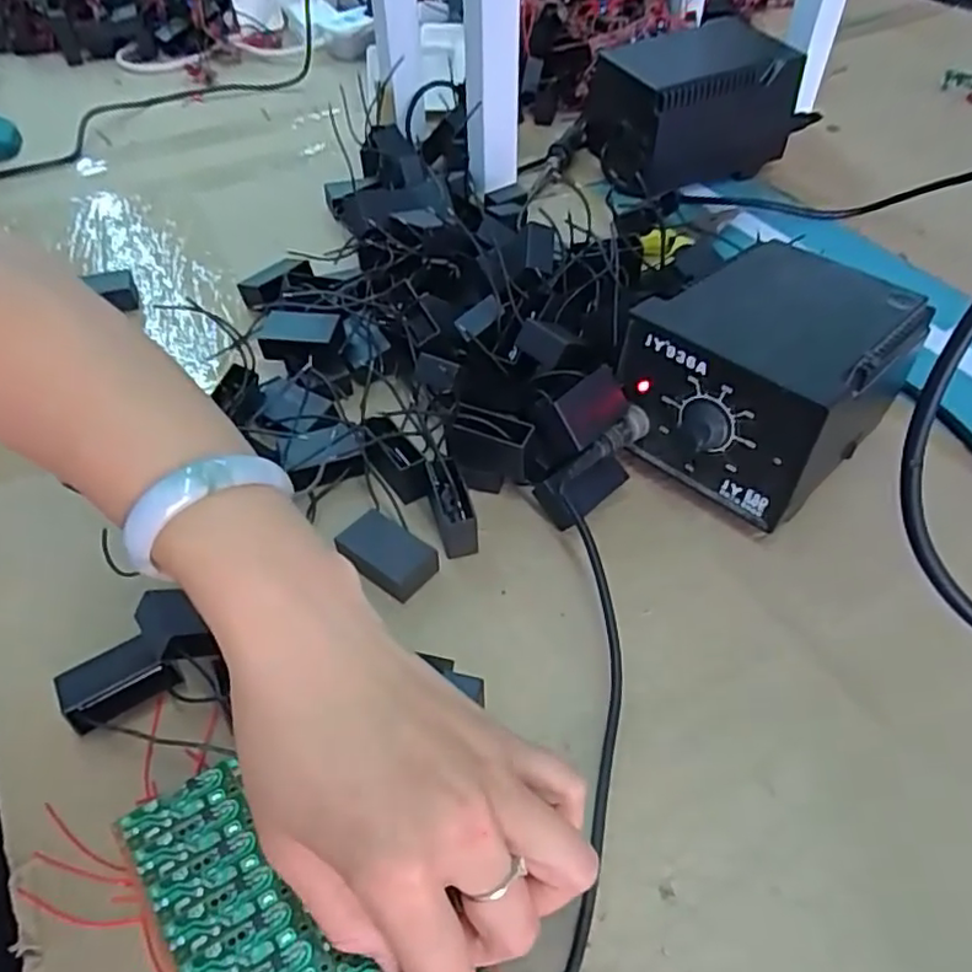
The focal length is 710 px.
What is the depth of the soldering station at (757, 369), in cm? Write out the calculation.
Edges: (837, 261), (696, 492)
True size: about 15.1 cm
Size in pixels = sqrt((837 - 696)^2 + (492 - 261)^2) = 271 px
Depth = focal length * true size / size in pixels = 710 * 15.1 / 271 = 39.6 cm
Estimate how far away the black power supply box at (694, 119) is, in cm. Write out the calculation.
Edges: (584, 116), (799, 117)
True size: about 19.2 cm
Size in pixels = sqrt((799 - 584)^2 + (117 - 116)^2) = 215 px
Depth = focal length * true size / size in pixels = 710 * 19.2 / 215 = 63.4 cm
